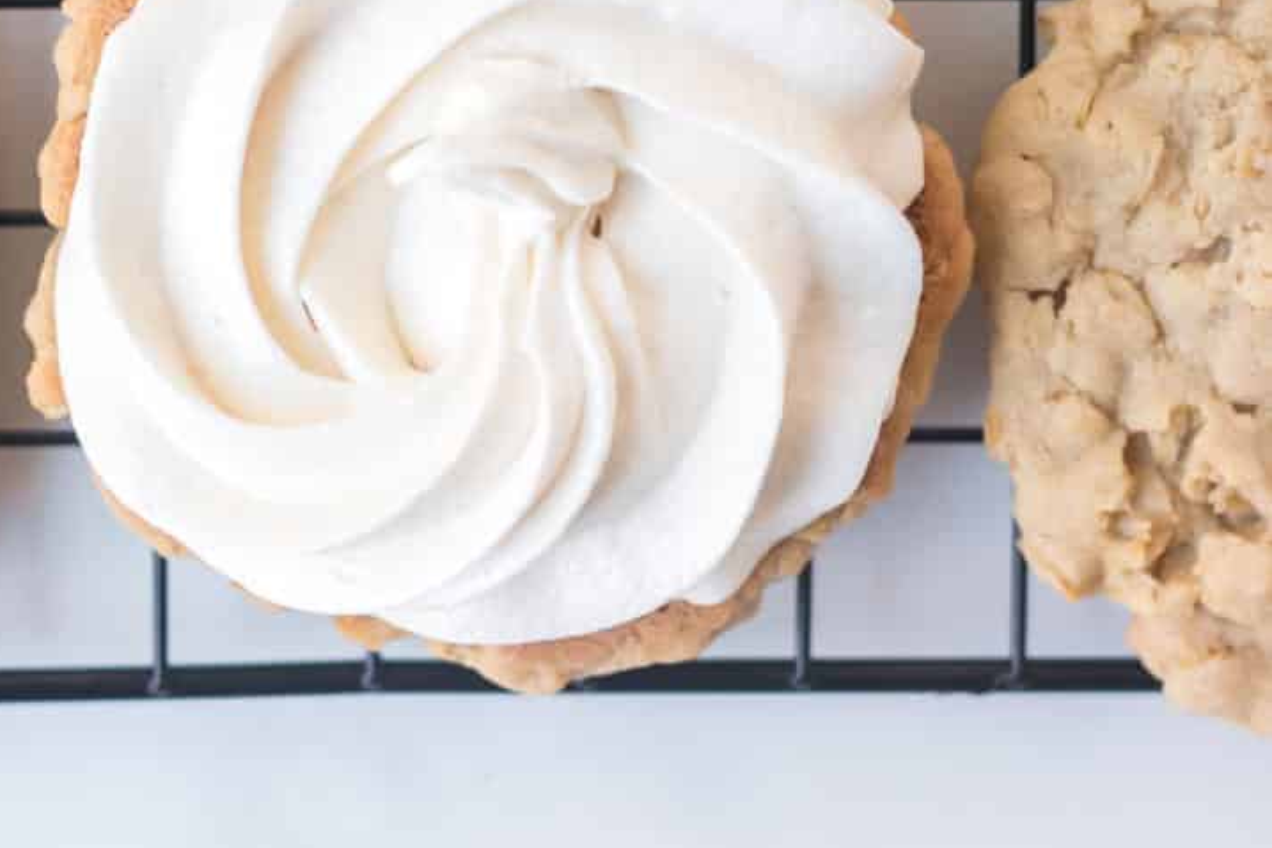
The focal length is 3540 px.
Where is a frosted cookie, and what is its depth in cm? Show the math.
Position in the image: (490, 229)
Endpoints: (66, 36), (914, 416)
Span in the image = √((914 − 66)² + (416 − 36)²) = 929 px
Real span ≈ 7.7 cm
Depth = focal length × real span / span in the image = 3540 × 7.7 / 929 = 29.3 cm
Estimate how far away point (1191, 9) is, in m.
0.31
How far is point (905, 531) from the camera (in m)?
0.34
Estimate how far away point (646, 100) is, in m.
0.29
